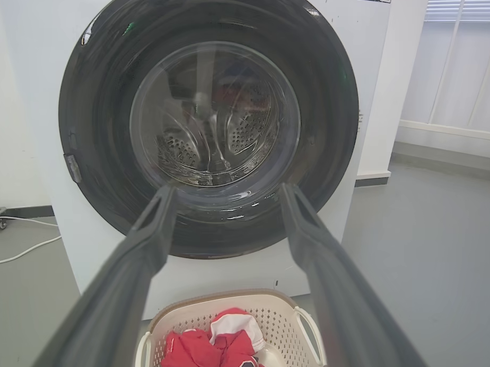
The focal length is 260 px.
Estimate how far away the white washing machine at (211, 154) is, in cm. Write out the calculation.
Physical size ≈ 59.3 cm
Edges: (38, 154), (360, 154)
Size in pixels = 360 − 38 = 322 px
Distance = focal length × physical size ÷ size in pixels = 260 × 59.3 ÷ 322 = 47.9 cm
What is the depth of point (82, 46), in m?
0.35
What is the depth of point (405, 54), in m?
1.12
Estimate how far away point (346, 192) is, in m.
0.58
